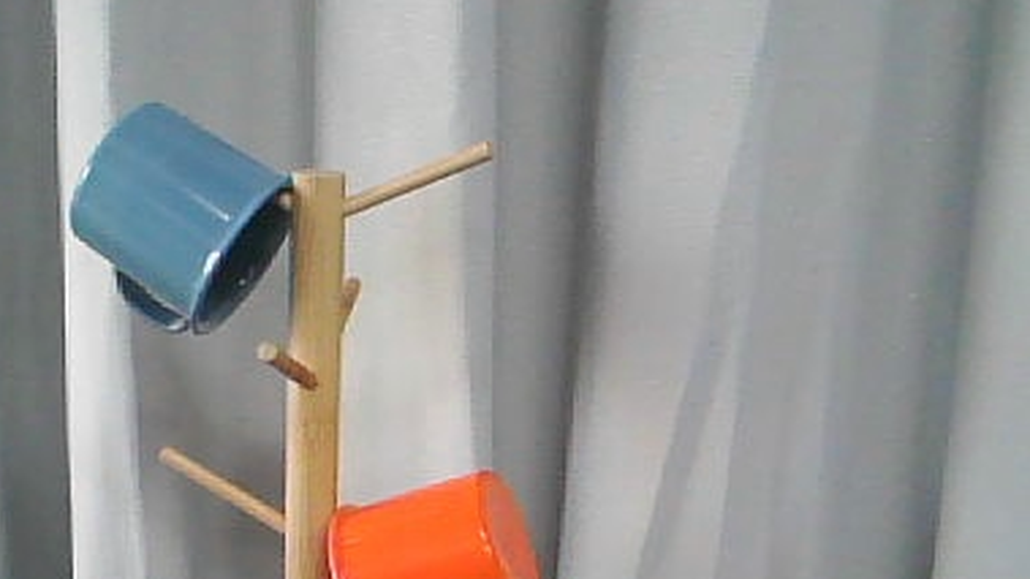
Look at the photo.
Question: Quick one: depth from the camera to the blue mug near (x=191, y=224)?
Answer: I'd say 51.8 cm.

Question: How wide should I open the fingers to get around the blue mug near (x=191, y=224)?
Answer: Somewhere near 8.2 cm.

